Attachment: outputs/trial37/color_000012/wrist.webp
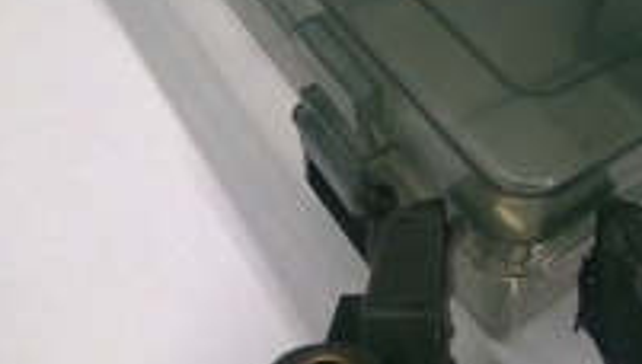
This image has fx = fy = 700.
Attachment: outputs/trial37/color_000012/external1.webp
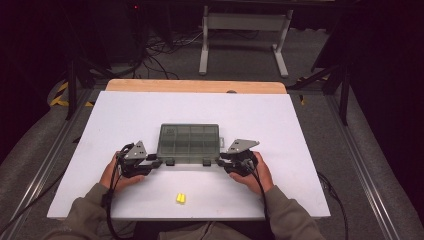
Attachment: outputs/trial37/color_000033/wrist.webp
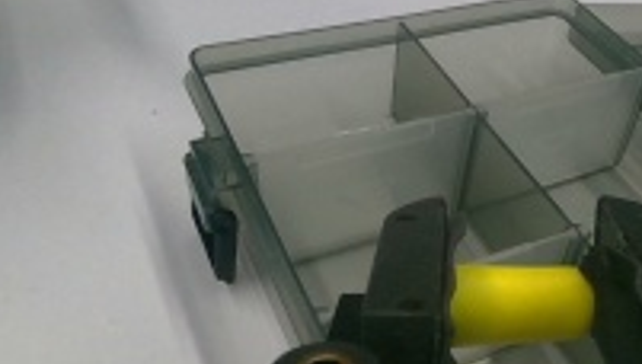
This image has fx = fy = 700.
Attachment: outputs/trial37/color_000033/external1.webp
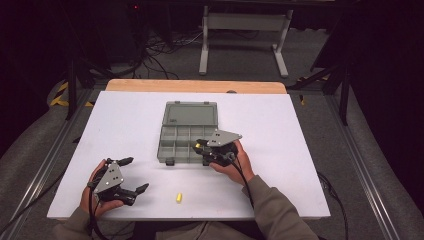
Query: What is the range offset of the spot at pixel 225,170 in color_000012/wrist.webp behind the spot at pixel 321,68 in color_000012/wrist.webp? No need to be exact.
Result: by 40 mm
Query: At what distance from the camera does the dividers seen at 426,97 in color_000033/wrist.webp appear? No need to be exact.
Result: Maybe 210 mm.
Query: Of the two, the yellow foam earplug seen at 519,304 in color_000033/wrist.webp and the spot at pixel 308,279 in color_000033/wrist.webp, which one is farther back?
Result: The spot at pixel 308,279 in color_000033/wrist.webp is farther.
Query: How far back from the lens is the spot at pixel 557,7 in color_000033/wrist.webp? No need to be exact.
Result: 233 mm from the camera.
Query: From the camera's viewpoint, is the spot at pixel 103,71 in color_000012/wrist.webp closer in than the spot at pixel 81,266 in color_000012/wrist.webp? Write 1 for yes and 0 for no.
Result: 0
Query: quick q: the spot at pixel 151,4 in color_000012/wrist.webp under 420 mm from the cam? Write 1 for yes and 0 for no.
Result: 1
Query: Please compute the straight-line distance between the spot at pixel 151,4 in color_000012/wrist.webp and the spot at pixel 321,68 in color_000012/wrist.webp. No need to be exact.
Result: That's roughly 91 mm.
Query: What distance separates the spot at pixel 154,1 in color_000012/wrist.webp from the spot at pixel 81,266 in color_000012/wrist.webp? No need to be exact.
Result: That's roughly 79 mm.
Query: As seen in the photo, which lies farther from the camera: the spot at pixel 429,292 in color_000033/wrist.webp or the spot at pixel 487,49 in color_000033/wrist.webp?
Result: That's the spot at pixel 487,49 in color_000033/wrist.webp.
